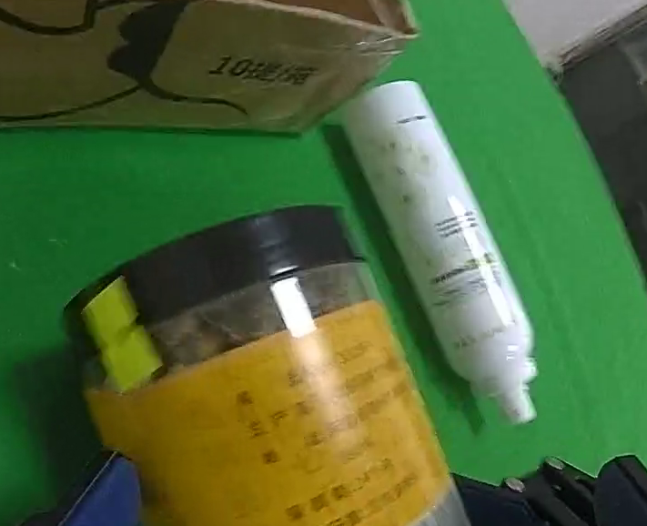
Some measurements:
Question: What's the spatial distance between point (369, 429) and the cardboard box located at (17, 55)?
Answer: Approx. 15.2 centimeters.

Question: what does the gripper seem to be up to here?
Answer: it seems to be reaching towards the items on the green surface, maybe to pick up the jar with the yellow label.

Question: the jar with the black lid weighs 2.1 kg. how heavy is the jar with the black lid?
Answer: the jar with the black lid weighs 2.1 kg.

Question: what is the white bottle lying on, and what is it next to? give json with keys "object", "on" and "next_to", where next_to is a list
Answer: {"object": "white bottle", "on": "green surface", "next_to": ["cardboard box", "jar with black lid"]}

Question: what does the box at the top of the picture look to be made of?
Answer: brown cardboard

Question: How far from the camera would you say the cardboard box located at (17, 55) is?
Answer: Approx. 15.0 centimeters.

Question: which of point (646, 129) and point (532, 164) does the camera see from farther away
Answer: Point (646, 129).

Question: Give the depth of point (31, 105) relative to the camera.
Answer: Approx. 17.9 centimeters.

